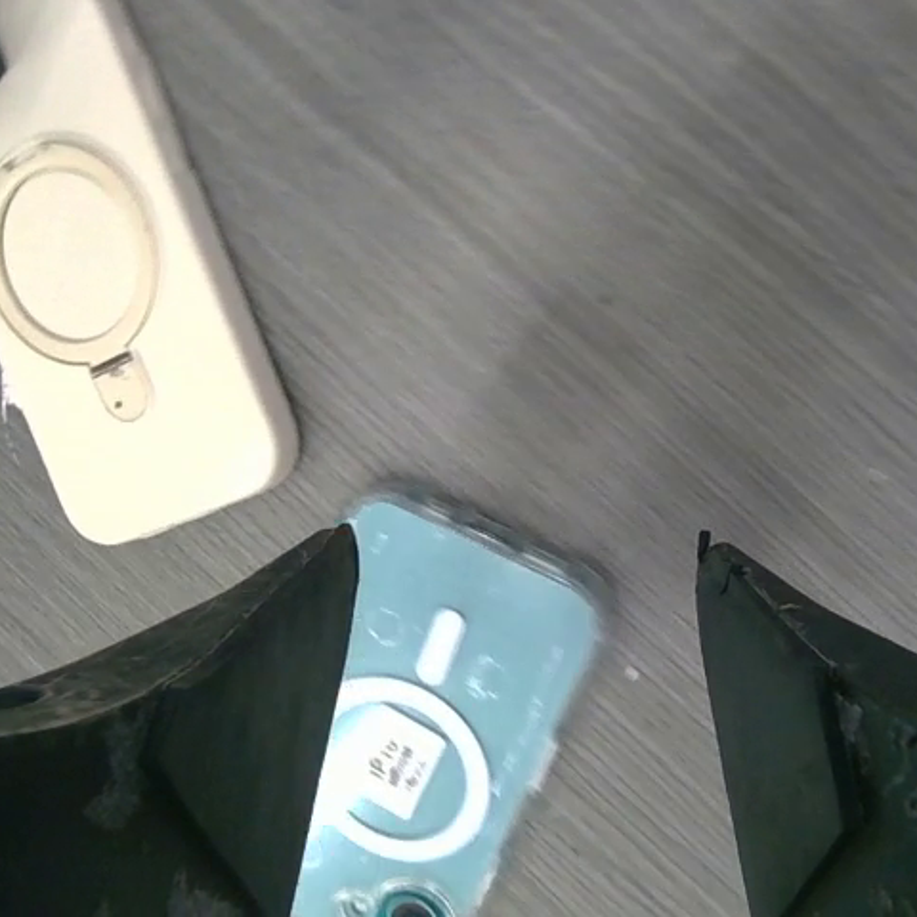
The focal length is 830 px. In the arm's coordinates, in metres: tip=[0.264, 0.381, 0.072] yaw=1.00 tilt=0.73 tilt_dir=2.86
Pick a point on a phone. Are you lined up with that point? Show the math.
Phone: at (46, 163)
Spot straight below the gripper: (584, 487)
Gap right in the picture ≈ -0.138 m
Gap up in the picture ≈ 0.080 m
Picture right, in the arm's axes = (cos(yaw), sin(yaw)) = (cos(1.00), sin(1.00)) = (0.540, 0.841)
Picture up, in the arm's axes = (-sin(yaw), cos(yaw)) = (-0.841, 0.540)
Move = gap right * picture right + gap up * picture up = -0.138 * (0.540, 0.841) + 0.080 * (-0.841, 0.540) = (-0.142, -0.073) m
Target = tip + move = (0.264, 0.381) + (-0.142, -0.073) = (0.122, 0.308) m
Length of the move = sqrt((-0.142)^2 + (-0.073)^2) = 0.160 m
Lined up (within 0.02 m)? 0.160 >= 0.02, so no
